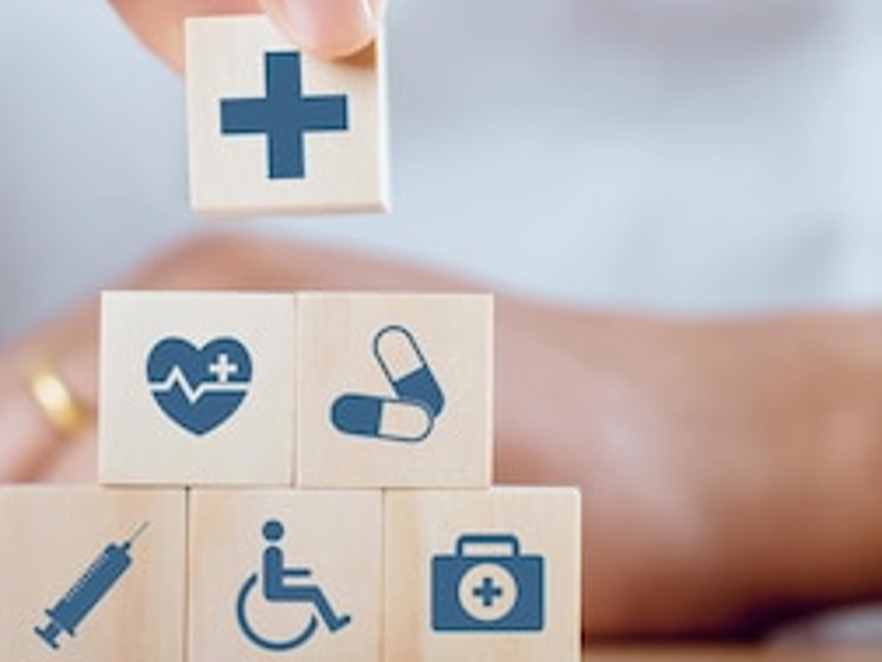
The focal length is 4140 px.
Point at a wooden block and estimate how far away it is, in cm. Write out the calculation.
Location: (281, 124)
Opposite edges: (187, 57), (386, 197)
Apparent span = √((386 - 187)² + (197 - 57)²) = 243 px
True span ≈ 3.1 cm
Depth = focal length · true span / apparent span = 4140 · 3.1 / 243 = 52.8 cm
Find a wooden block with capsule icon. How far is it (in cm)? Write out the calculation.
Location: (397, 390)
Opposite edges: (299, 404), (491, 376)
Apparent span = √((491 - 299)² + (404 - 376)²) = 194 px
True span ≈ 2.4 cm
Depth = focal length · true span / apparent span = 4140 · 2.4 / 194 = 51.2 cm
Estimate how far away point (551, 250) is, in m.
0.795
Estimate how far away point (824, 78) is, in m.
0.798
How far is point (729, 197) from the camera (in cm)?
79.5
